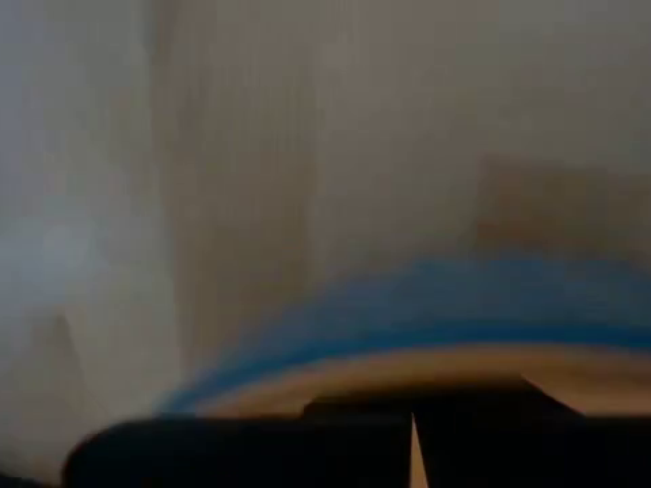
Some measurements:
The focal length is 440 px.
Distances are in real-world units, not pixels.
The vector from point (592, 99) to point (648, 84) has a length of 1.1 centimeters.
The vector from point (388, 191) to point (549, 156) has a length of 3.6 centimeters.
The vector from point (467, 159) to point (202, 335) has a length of 8.9 centimeters.
